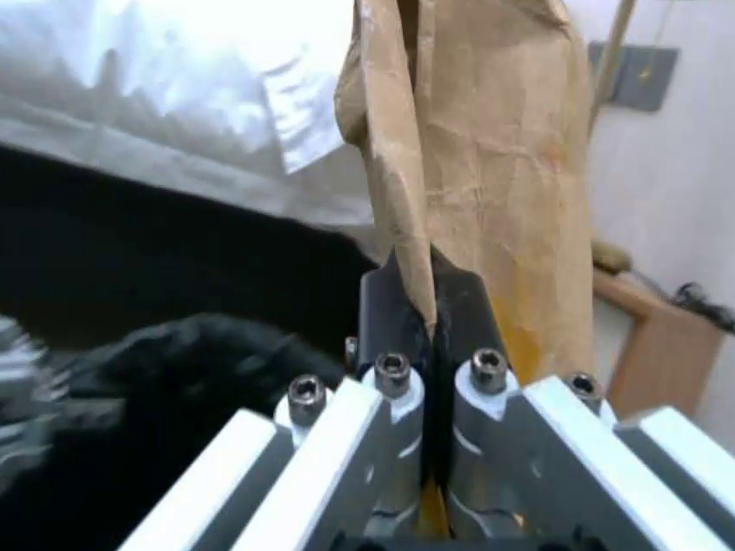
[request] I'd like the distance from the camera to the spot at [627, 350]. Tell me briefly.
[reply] Depth: 44.1 cm.
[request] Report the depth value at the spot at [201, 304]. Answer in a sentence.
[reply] The depth is 66.7 cm.
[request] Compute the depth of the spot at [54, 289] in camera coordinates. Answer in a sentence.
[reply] The depth is 55.1 cm.
